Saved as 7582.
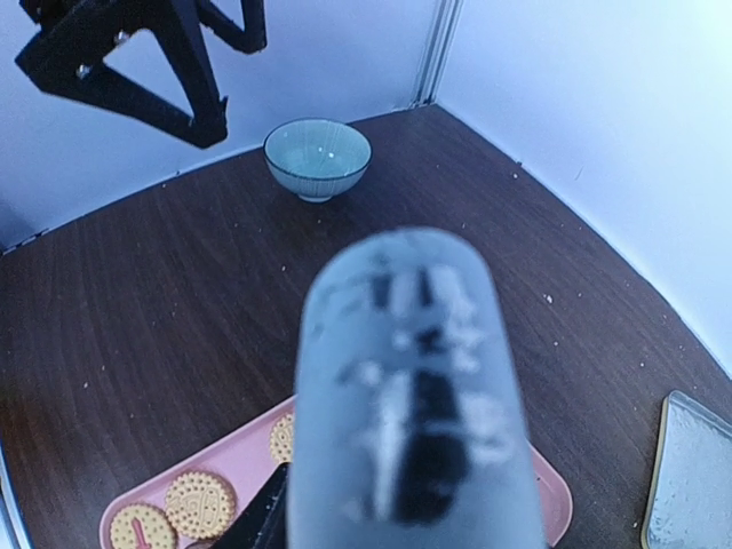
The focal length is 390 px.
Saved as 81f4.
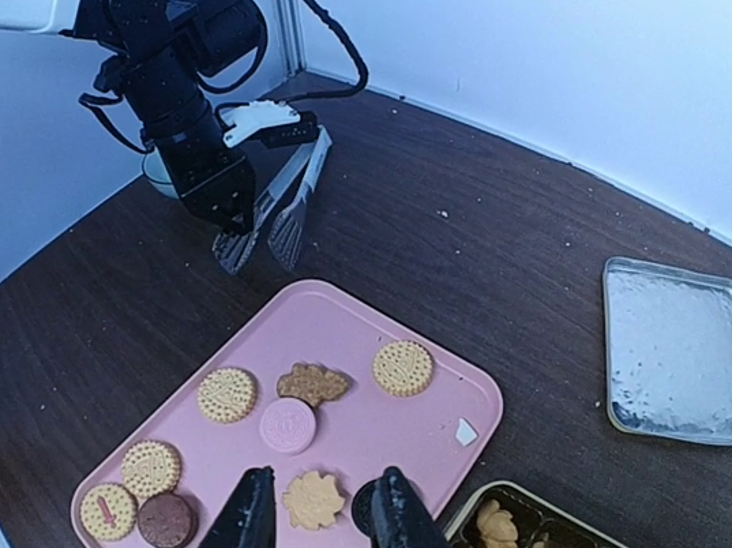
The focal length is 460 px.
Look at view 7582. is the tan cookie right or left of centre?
left
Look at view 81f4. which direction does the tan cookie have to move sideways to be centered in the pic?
right
